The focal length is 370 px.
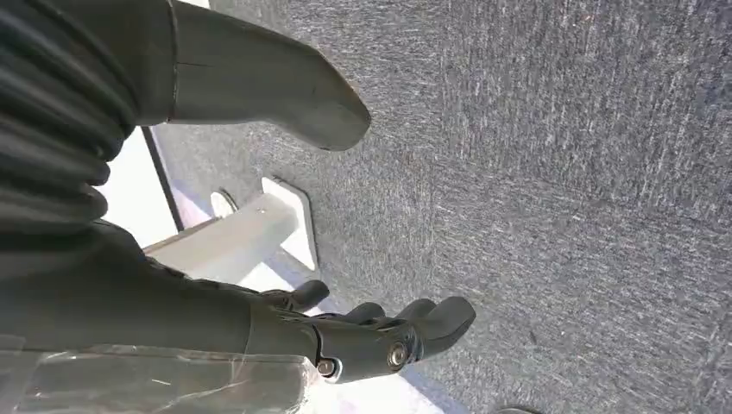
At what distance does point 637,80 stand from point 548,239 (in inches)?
9.97

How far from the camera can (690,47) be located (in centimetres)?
38.4

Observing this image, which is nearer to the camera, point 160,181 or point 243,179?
point 243,179

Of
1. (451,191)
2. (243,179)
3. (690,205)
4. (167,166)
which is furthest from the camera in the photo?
(167,166)

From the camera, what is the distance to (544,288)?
0.626 metres

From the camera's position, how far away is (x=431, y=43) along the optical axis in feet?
1.939

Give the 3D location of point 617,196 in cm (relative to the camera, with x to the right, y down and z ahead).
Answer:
(33.1, -1.8, 48.7)

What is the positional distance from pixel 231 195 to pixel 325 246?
565 mm

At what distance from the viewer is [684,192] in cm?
43.5

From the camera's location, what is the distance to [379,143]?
0.765m

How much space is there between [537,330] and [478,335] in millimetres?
143

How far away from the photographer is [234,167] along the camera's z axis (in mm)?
1323

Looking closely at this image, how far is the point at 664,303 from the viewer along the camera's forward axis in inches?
19.68

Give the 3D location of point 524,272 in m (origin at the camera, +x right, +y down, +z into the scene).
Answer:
(0.272, 0.109, 0.641)

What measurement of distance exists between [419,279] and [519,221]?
30.6cm

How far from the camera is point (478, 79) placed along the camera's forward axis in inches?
22.05

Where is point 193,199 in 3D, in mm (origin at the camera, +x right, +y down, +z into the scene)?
(-841, -48, 1815)

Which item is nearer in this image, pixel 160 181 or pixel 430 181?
pixel 430 181

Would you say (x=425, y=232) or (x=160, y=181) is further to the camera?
(x=160, y=181)

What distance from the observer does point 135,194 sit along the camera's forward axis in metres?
1.892

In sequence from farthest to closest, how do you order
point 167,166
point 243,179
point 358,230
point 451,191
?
point 167,166
point 243,179
point 358,230
point 451,191

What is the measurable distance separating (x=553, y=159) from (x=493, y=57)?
0.170 metres

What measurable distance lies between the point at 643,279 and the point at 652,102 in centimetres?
24.1
